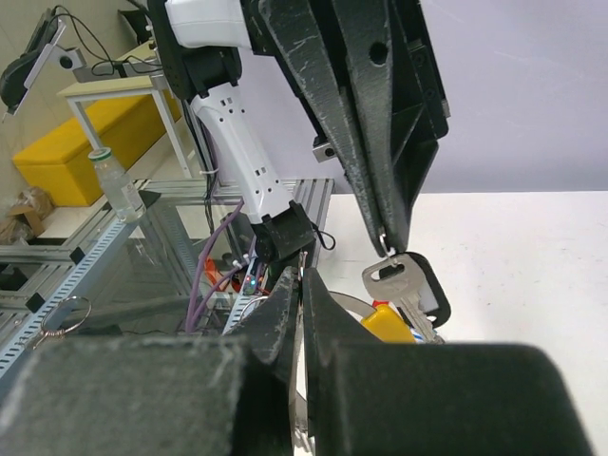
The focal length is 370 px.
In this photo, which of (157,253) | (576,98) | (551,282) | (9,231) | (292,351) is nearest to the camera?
(292,351)

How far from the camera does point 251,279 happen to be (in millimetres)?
660

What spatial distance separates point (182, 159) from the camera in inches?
83.58

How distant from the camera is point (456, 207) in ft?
2.40

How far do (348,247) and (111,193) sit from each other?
526 mm

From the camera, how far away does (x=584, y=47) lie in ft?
2.02

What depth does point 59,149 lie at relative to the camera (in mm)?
2374

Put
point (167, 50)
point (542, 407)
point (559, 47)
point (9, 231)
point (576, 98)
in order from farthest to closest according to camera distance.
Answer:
point (9, 231) > point (576, 98) > point (559, 47) > point (167, 50) > point (542, 407)

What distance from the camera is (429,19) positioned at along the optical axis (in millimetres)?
626

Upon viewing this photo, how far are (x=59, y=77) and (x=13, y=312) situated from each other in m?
2.64

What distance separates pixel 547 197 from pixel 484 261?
0.24m

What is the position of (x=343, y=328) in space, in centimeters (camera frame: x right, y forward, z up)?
(0.9, 8.5, -2.3)

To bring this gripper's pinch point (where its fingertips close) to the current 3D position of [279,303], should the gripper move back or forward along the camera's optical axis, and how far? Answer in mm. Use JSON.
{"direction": "back", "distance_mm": 48}

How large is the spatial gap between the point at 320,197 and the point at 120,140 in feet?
7.54

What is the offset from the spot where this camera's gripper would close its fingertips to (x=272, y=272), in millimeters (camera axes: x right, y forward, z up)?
(-53, 458, -51)

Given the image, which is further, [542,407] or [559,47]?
[559,47]

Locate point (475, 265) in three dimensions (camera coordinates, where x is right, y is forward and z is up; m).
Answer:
(0.282, 0.611, -0.058)

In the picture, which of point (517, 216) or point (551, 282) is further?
point (517, 216)

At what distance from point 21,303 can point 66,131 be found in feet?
7.89

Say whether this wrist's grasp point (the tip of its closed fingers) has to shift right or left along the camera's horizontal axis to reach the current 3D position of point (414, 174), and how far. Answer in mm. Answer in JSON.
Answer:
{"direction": "right", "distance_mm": 55}

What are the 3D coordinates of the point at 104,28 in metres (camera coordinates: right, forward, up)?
(-1.612, 2.926, 1.620)

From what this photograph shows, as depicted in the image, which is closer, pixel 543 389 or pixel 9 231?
pixel 543 389

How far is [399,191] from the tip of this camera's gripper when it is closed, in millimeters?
57

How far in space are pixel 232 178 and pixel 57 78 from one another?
8.251ft

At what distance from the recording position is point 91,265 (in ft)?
2.42

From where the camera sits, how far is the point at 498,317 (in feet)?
1.74

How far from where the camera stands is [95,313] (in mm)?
682
